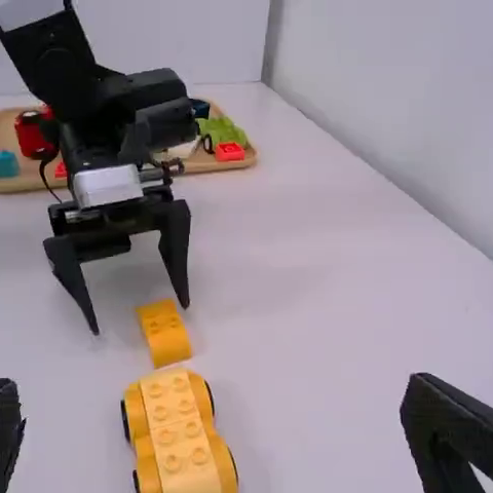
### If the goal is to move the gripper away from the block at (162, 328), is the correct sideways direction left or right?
Right

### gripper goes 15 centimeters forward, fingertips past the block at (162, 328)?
No

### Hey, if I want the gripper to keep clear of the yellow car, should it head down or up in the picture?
Up

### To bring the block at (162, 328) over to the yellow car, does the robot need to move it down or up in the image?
Down

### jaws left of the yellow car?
No

